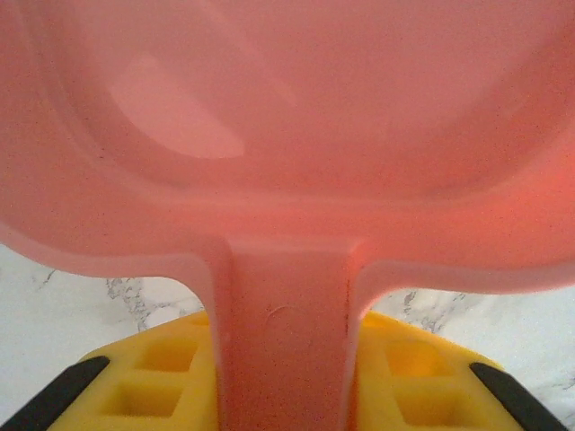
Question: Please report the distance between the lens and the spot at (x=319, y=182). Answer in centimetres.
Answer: 9.4

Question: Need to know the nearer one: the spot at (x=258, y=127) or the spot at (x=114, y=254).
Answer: spot at (x=114, y=254)

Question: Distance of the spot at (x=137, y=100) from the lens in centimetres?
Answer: 9.0

